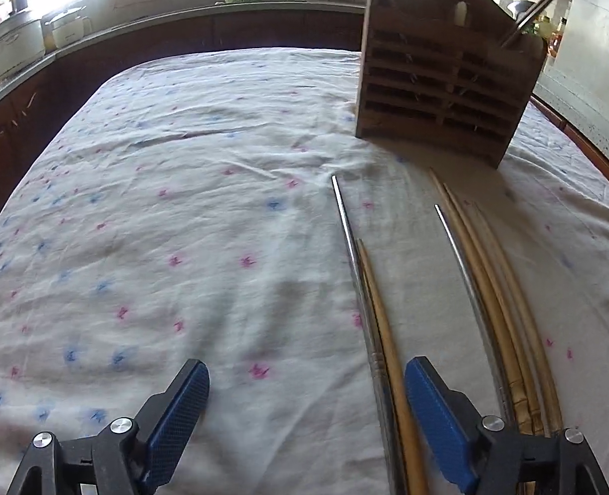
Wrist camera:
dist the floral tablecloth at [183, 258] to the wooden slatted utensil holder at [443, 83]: 221 mm
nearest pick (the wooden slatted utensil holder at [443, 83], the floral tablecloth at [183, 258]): The floral tablecloth
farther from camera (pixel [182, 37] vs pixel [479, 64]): Pixel [182, 37]
